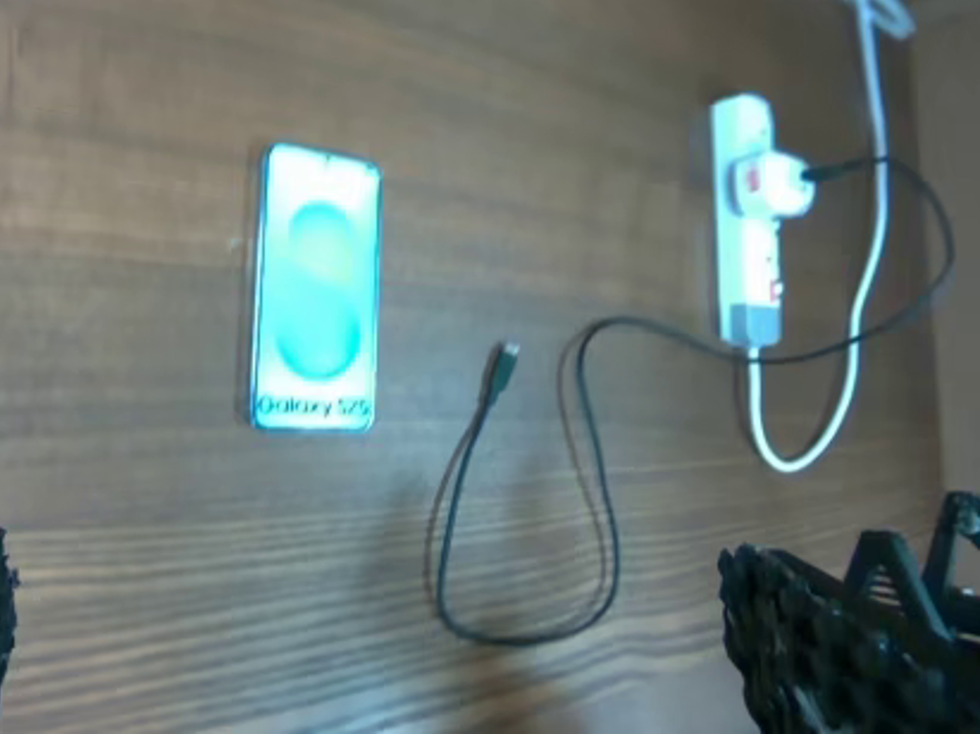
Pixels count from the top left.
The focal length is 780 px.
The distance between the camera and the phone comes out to 16 inches.
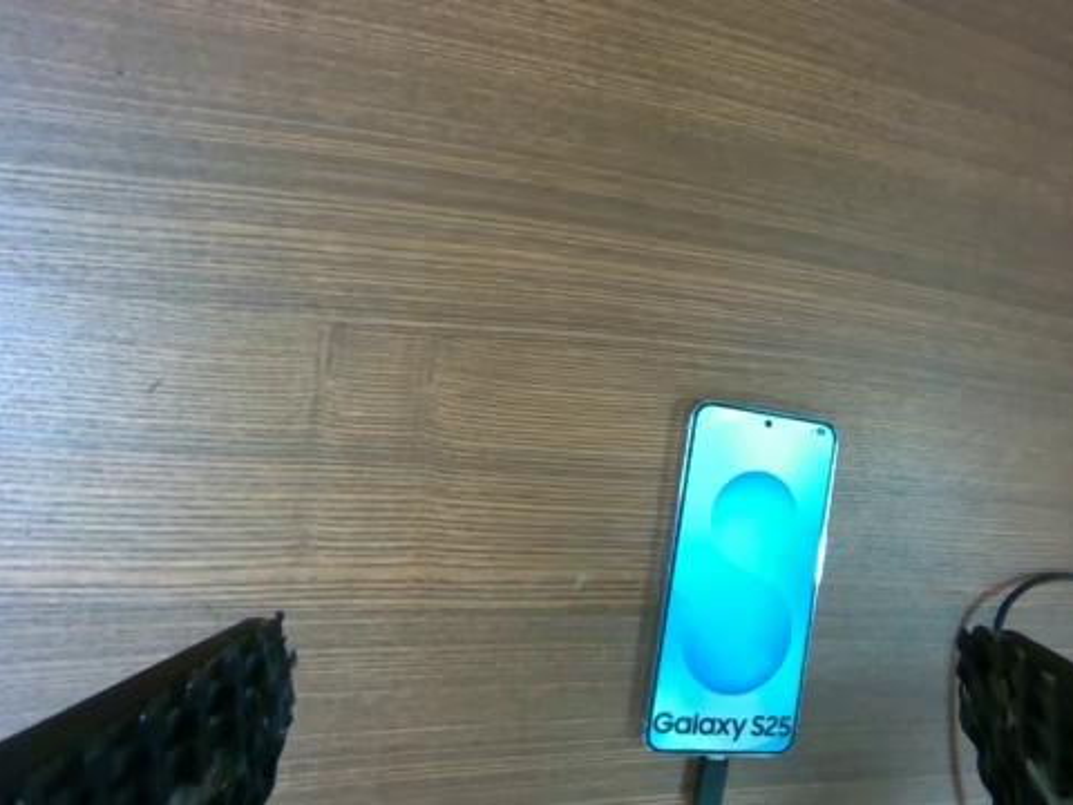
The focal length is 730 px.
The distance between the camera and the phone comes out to 12 inches.
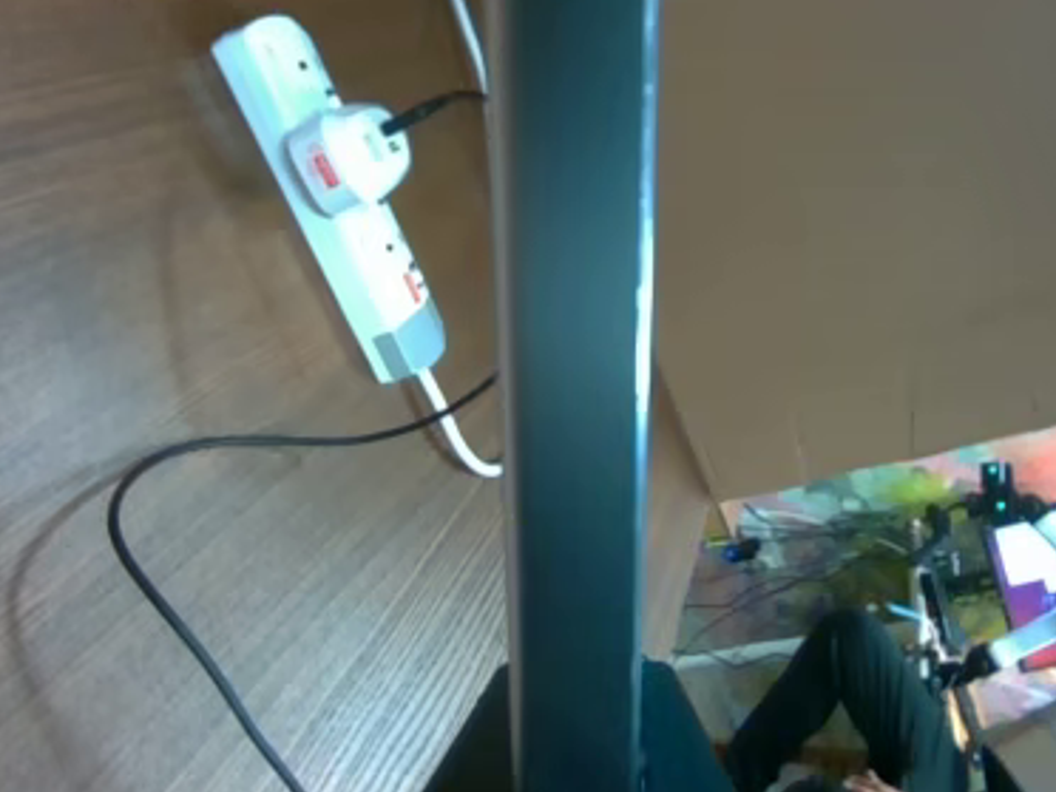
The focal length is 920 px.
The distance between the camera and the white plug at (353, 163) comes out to 18 inches.
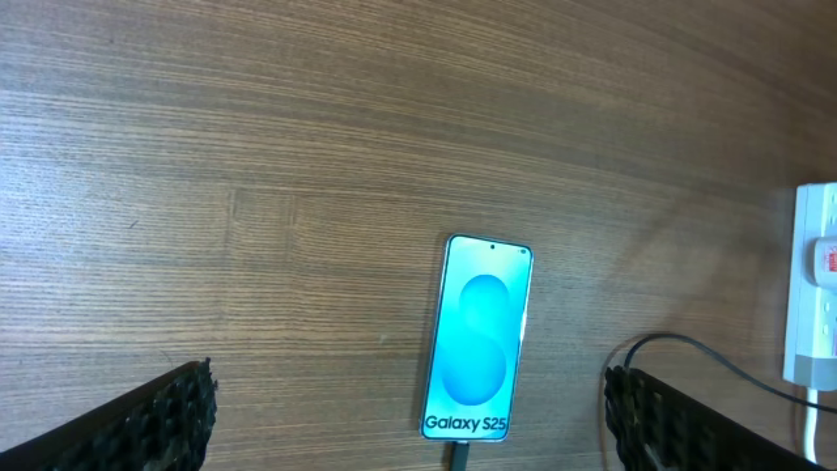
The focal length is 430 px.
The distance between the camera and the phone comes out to 12 inches.
